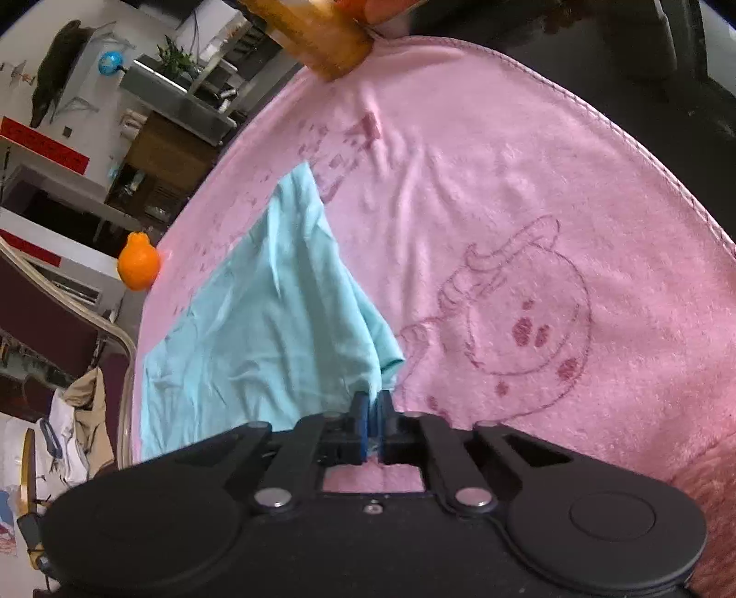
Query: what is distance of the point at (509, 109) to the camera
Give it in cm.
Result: 17.8 centimeters.
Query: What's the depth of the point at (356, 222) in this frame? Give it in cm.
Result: 23.3 centimeters.
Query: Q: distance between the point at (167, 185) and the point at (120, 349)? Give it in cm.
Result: 199.7 centimeters.
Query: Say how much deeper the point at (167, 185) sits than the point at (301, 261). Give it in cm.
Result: 176.7 centimeters.
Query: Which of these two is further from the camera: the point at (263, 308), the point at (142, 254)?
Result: The point at (142, 254).
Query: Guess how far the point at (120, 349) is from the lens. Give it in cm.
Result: 58.7 centimeters.
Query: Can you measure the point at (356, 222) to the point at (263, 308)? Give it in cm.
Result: 10.1 centimeters.
